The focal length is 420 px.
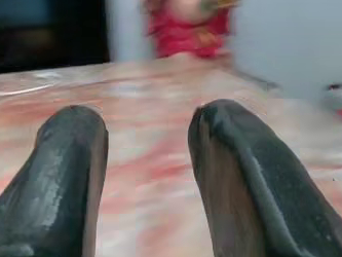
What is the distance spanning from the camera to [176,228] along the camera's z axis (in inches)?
12.65

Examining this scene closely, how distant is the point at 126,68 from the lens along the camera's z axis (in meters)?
0.900

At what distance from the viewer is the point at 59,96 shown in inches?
28.44

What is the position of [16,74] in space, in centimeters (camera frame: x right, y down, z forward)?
(-33.7, -11.6, 86.7)

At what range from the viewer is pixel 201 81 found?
2.656 ft

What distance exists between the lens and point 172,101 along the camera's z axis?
668mm

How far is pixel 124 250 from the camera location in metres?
0.295

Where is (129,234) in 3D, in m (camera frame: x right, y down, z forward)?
(-0.034, 0.083, 0.314)

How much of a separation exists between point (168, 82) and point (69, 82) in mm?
199

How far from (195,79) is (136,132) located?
0.336 metres

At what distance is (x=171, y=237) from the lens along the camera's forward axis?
1.021 feet

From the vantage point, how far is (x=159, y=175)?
0.408 meters

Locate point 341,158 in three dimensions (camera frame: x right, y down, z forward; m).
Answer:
(0.177, 0.033, 0.443)

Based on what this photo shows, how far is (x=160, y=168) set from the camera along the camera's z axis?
1.387 feet
